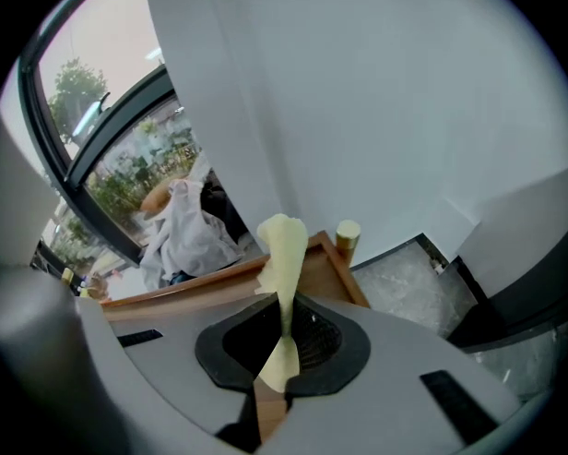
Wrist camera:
range to the cloth at pixel (282,254): 9.7 cm
camera range to the brass knob at pixel (347,234): 12.5 cm
the point at (287,237) depth from viewpoint: 9.7 cm
